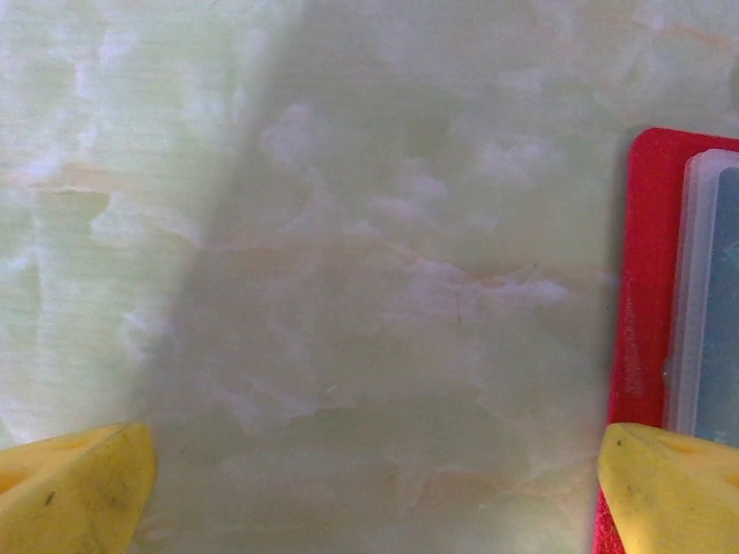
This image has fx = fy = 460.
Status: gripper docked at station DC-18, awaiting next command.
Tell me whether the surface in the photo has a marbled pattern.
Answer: Yes, the surface has a marbled pattern.
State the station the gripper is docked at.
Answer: The gripper is docked at station DC-18.
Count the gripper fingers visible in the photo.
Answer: Two gripper fingers.
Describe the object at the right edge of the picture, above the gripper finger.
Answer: It is a flat red object with rounded corners, with a clear, dark-centred piece on top of it.
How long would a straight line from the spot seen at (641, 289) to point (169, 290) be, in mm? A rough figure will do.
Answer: 104
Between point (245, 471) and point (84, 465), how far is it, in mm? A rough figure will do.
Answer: 32
